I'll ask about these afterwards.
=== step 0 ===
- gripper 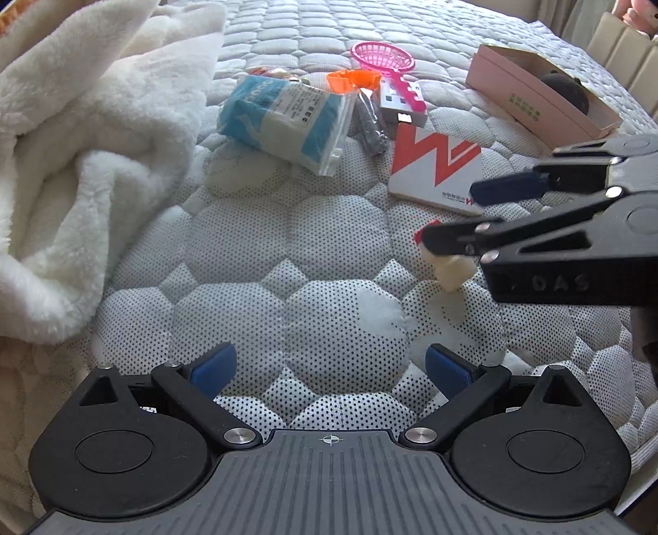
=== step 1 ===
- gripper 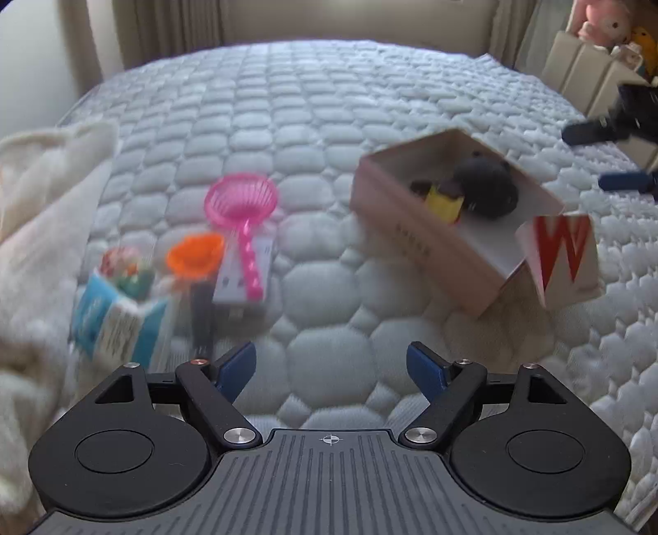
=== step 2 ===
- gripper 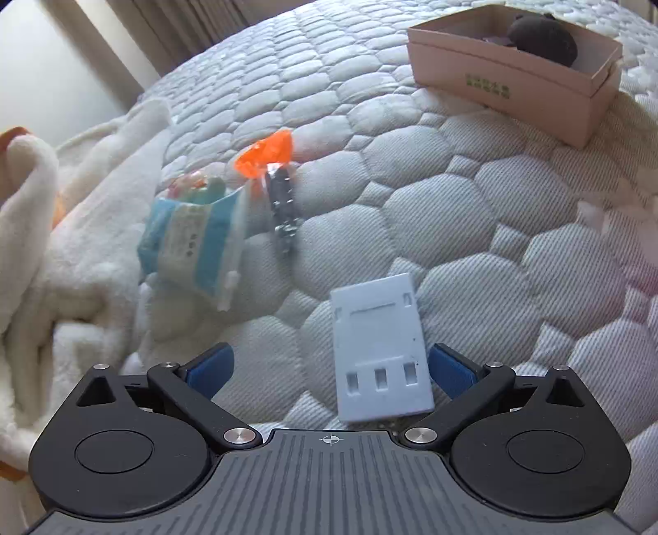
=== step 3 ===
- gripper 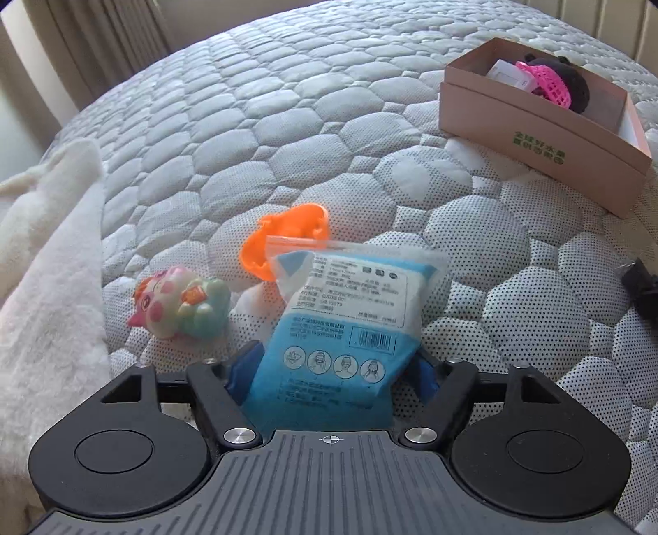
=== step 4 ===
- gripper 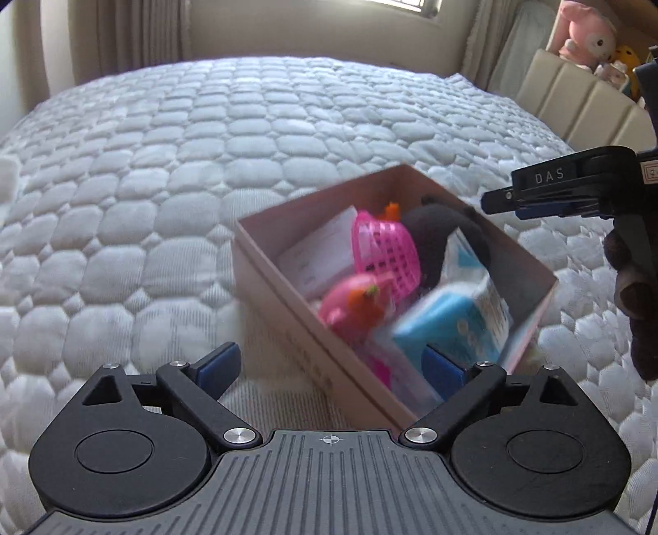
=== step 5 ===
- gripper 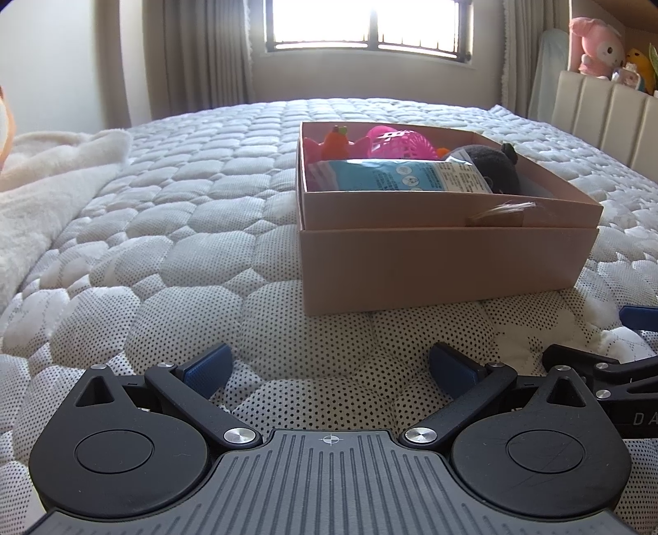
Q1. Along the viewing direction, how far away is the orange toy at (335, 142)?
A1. Maybe 18.8 cm.

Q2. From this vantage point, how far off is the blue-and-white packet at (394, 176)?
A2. It's 15.9 cm away.

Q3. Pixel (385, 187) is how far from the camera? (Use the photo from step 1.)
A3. Maybe 29.3 cm.

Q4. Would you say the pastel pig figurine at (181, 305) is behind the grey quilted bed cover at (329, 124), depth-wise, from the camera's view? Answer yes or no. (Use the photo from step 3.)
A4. no

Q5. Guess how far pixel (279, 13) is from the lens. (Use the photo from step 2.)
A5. Roughly 126.2 cm.

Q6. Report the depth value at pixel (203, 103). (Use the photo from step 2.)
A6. 46.6 cm, roughly.

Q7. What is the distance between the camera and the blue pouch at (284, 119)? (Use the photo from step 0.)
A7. The depth is 20.1 cm.

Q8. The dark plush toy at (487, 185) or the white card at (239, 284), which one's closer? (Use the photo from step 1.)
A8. Closer: the white card

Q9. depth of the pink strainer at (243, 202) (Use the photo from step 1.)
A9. Around 32.9 cm.

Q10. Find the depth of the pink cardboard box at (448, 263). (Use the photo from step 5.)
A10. The camera is 14.7 cm from the pink cardboard box at (448, 263).

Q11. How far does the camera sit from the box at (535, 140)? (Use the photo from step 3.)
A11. The camera is 19.1 cm from the box at (535, 140).

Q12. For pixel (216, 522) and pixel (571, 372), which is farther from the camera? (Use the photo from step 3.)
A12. It would be pixel (571, 372).

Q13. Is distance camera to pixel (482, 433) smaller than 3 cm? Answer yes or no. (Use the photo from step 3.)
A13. no

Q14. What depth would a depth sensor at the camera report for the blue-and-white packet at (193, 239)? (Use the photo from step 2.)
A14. About 19.7 cm from the camera.

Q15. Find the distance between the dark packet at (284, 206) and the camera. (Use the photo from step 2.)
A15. That's 22.0 cm.

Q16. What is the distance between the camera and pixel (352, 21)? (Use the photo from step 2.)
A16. I'd estimate 47.7 cm.

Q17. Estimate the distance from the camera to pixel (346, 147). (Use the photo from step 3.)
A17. I'd estimate 25.8 cm.

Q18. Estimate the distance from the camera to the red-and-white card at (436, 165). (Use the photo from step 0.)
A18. Approximately 23.0 cm.

